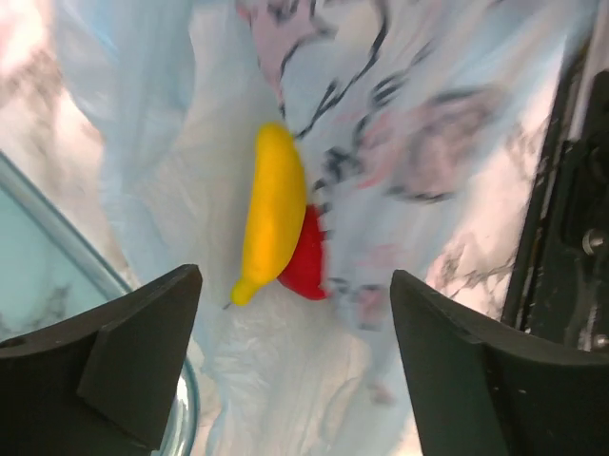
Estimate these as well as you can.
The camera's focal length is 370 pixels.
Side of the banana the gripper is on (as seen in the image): right
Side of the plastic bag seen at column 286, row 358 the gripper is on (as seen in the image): right
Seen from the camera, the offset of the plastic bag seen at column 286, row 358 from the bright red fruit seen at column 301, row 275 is 13 millimeters left, 78 millimeters down and 49 millimeters forward.
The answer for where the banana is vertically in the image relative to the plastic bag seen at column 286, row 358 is up.
